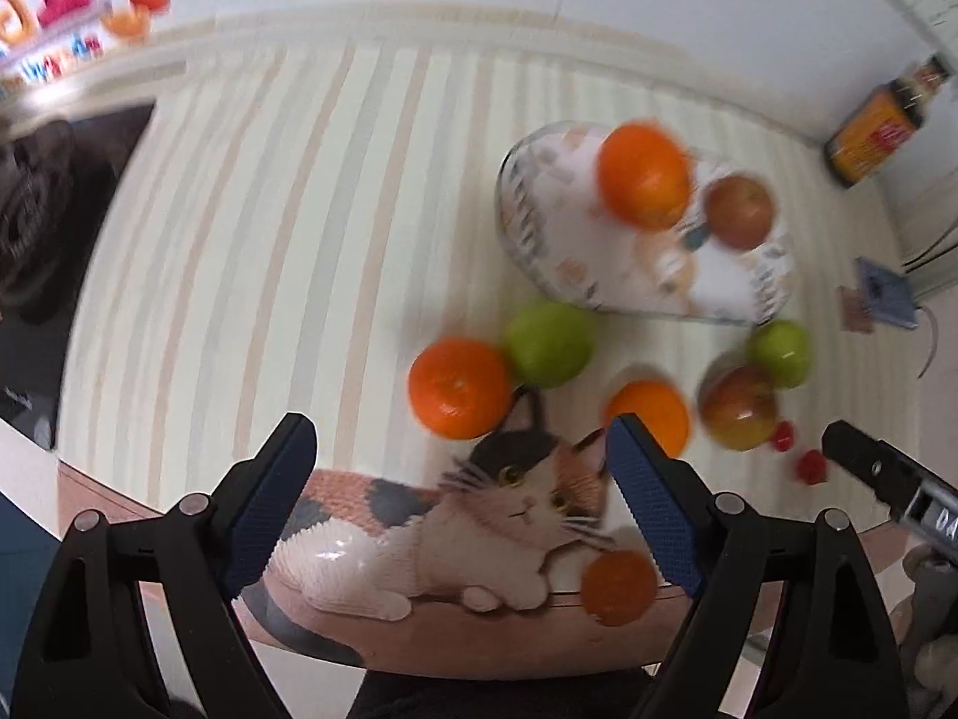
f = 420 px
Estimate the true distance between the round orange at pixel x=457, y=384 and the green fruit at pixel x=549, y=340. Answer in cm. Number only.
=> 5.9
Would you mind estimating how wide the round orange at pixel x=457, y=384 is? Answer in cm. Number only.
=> 6.1
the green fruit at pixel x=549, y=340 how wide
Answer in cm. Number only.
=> 5.7
